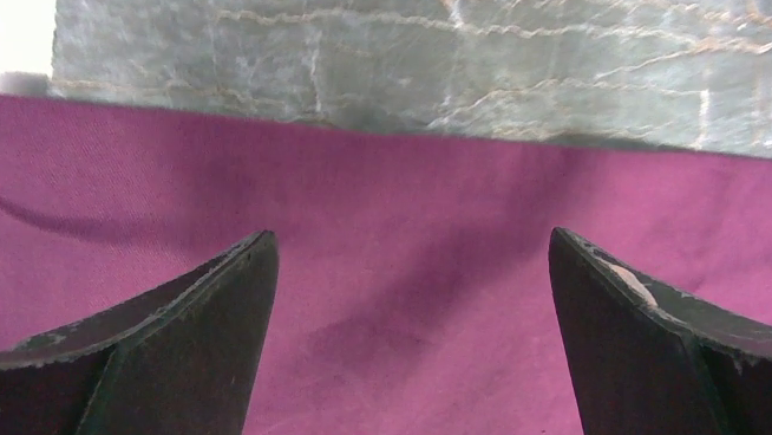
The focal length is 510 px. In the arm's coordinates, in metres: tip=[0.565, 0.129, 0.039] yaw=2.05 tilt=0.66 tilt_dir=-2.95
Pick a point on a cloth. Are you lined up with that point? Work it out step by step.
Cloth: pixel (95, 196)
Going straight down, the gripper lands at: (397, 215)
Offset right in the image ~ -0.089 m
Offset up in the image ~ 0.013 m
Image right, in the arm's axes = (cos(yaw), sin(yaw)) = (cos(2.05), sin(2.05)) = (-0.461, 0.887)
Image up, in the arm's axes = (-sin(yaw), cos(yaw)) = (-0.887, -0.461)
Move = offset right * image right + offset up * image up = -0.089 * (-0.461, 0.887) + 0.013 * (-0.887, -0.461) = (0.029, -0.085) m
Goal = tip + move = (0.565, 0.129) + (0.029, -0.085) = (0.594, 0.044) m
Distance to move = sqrt(0.029**2 + (-0.085)**2) = 0.090 m
Lined up (within 0.02 m)? 0.090 >= 0.02, so no
